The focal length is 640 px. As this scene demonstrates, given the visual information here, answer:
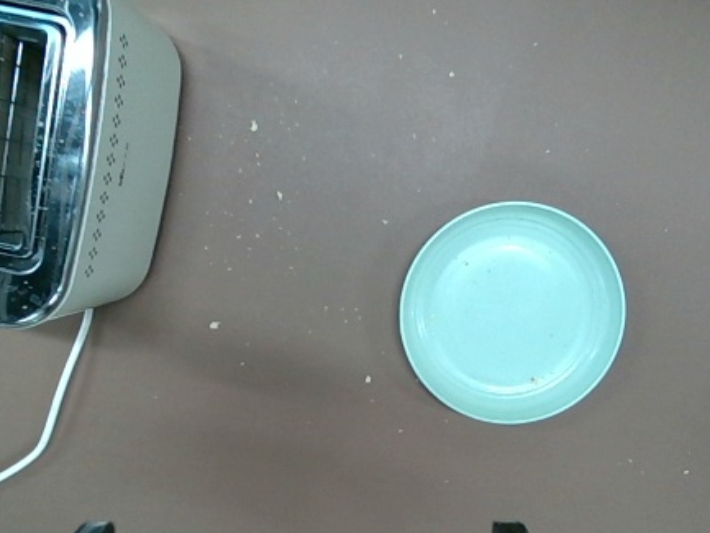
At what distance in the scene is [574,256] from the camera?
56.7 centimetres

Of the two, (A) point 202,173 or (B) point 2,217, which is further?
(A) point 202,173

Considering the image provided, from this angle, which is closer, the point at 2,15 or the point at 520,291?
the point at 2,15

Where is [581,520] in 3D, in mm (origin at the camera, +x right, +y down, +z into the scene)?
(215, 242, 593)

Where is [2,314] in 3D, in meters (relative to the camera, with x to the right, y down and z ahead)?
(-0.229, 0.031, 0.406)

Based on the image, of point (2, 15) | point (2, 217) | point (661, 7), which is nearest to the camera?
point (2, 15)

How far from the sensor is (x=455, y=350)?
57.7 centimetres

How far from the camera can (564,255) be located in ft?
1.865

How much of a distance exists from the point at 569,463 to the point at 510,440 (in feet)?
0.197

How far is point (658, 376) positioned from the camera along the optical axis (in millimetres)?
583

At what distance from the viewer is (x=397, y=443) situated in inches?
23.31

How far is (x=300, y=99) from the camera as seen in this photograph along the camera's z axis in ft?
1.878

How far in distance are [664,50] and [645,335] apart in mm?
253

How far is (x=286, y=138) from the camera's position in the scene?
575 millimetres

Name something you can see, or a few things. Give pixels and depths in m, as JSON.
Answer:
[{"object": "pale mint plate", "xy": [514, 314], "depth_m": 0.575}, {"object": "toaster", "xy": [120, 141], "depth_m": 0.444}]

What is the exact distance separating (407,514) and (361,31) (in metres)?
0.446

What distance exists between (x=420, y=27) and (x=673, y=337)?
36.0 centimetres

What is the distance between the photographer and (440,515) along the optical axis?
0.596 meters
